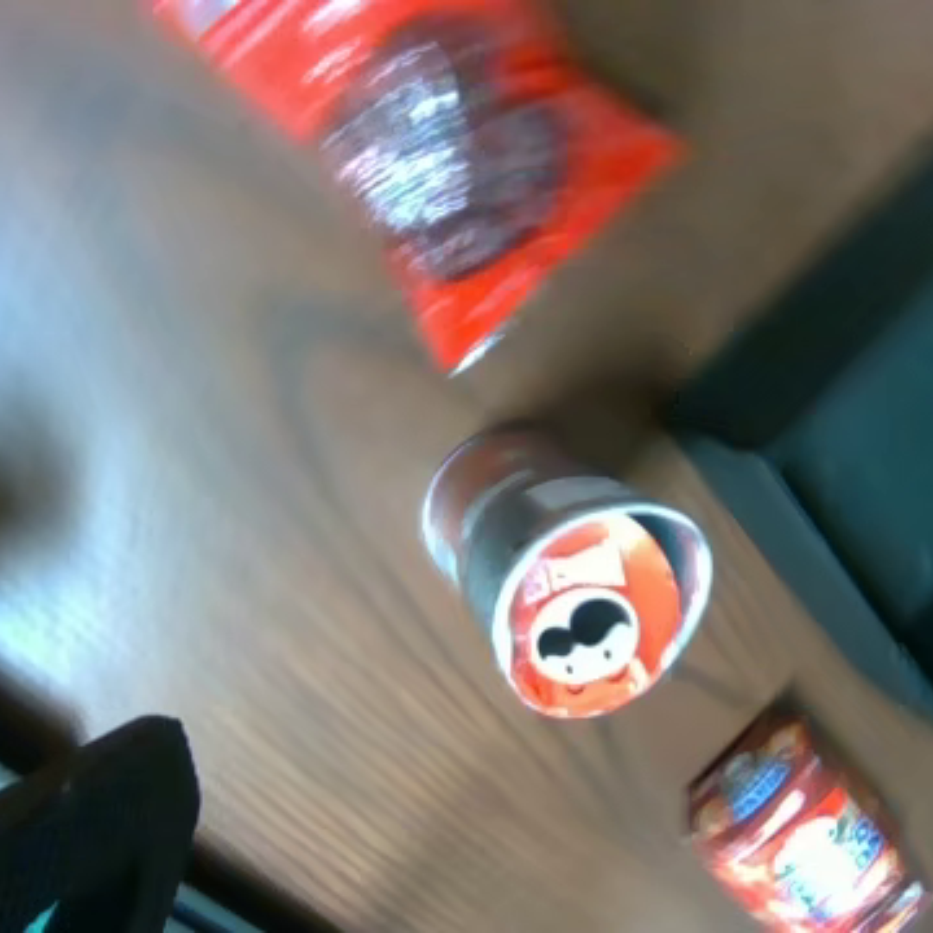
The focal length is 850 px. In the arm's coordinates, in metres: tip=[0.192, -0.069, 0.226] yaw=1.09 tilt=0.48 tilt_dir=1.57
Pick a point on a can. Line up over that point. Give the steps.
Can: at (576, 561)
Going straight down, the gripper lands at: (296, 415)
Offset right in the image ≈ 0.072 m
Offset up in the image ≈ -0.037 m
Image right, in the arm's axes = (cos(yaw), sin(yaw)) = (cos(1.09), sin(1.09)) = (0.462, 0.887)
Image up, in the arm's axes = (-sin(yaw), cos(yaw)) = (-0.887, 0.462)
Move = offset right * image right + offset up * image up = 0.072 * (0.462, 0.887) + (-0.037) * (-0.887, 0.462) = (0.066, 0.047) m
Goal = tip + move = (0.192, -0.069) + (0.066, 0.047) = (0.258, -0.022) m
Distance to move = sqrt(0.066^2 + 0.047^2) = 0.081 m
Lined up already (within 0.02 m)? 0.081 >= 0.02, so no
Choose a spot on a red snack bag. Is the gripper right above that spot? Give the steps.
Red snack bag: at (491, 156)
Going straight down, the gripper lands at: (296, 415)
Offset right in the image ≈ 0.061 m
Offset up in the image ≈ 0.088 m
Image right, in the arm's axes = (cos(yaw), sin(yaw)) = (cos(1.09), sin(1.09)) = (0.462, 0.887)
Image up, in the arm's axes = (-sin(yaw), cos(yaw)) = (-0.887, 0.462)
Move = offset right * image right + offset up * image up = 0.061 * (0.462, 0.887) + 0.088 * (-0.887, 0.462) = (-0.050, 0.095) m
Goal = tip + move = (0.192, -0.069) + (-0.050, 0.095) = (0.142, 0.026) m
Distance to move = sqrt((-0.050)^2 + 0.095^2) = 0.107 m
Lined up (within 0.02 m)? 0.107 >= 0.02, so no
